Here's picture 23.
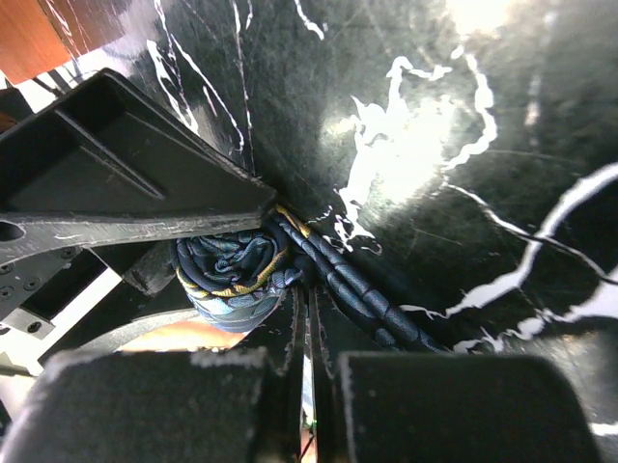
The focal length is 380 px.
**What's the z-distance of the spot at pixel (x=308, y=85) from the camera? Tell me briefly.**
Approximately 3.1 inches.

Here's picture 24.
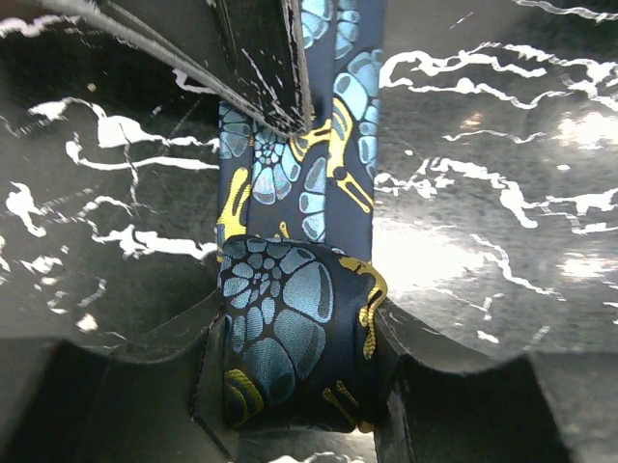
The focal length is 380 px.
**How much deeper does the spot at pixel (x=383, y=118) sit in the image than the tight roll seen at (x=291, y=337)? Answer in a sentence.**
That's about 2.7 inches.

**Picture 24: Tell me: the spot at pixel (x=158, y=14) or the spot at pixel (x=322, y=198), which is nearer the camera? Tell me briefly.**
the spot at pixel (x=158, y=14)

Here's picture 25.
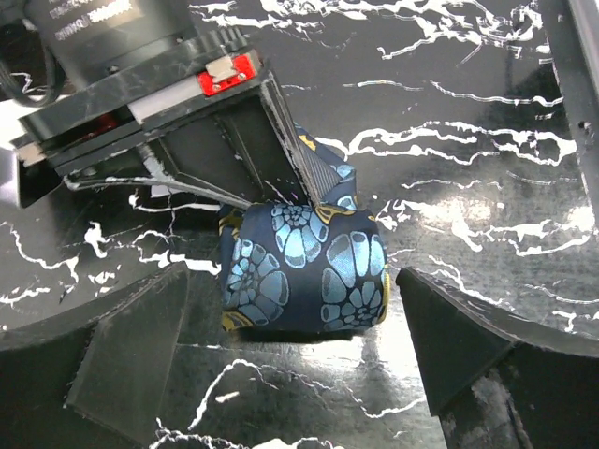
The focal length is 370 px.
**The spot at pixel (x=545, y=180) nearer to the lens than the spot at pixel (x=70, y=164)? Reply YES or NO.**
NO

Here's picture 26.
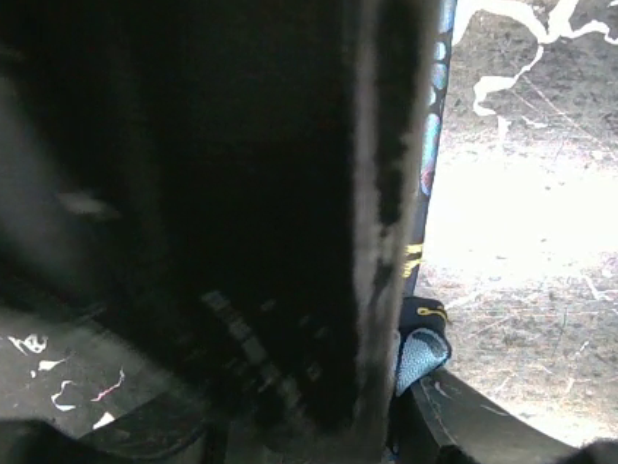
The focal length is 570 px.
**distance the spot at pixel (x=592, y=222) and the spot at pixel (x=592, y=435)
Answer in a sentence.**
The distance is about 2.3 inches.

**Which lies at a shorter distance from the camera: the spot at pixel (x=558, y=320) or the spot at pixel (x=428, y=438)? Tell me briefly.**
Going with the spot at pixel (x=428, y=438).

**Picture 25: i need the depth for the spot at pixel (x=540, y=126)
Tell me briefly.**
Depth: 9.2 inches.

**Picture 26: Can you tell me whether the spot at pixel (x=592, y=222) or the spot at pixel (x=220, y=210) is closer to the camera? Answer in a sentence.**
Pretty sure it's the spot at pixel (x=220, y=210).

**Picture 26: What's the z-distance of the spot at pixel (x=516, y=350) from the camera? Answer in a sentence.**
I'd say 5.9 inches.

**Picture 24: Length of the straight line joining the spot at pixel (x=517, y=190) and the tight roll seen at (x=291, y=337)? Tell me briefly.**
Looks like 5.1 inches.

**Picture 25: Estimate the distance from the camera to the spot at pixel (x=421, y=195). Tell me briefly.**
Roughly 8.5 inches.

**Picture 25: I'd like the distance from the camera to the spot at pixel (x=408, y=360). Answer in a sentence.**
The depth is 7.1 inches.

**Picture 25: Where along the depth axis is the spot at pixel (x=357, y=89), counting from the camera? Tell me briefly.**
9.7 inches.

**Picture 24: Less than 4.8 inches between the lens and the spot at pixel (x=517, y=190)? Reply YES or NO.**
NO

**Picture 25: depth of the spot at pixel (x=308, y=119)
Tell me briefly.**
9.4 inches, roughly.

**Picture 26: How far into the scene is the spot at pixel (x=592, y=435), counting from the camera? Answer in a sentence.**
It's roughly 5.8 inches from the lens.

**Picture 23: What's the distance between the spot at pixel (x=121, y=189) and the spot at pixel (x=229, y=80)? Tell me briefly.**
Looks like 2.0 inches.

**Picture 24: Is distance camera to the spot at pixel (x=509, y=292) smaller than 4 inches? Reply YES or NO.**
NO

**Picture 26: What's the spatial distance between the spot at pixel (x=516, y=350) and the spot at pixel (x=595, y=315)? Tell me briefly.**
approx 0.9 inches

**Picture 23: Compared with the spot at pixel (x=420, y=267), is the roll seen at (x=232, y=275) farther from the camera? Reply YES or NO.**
YES

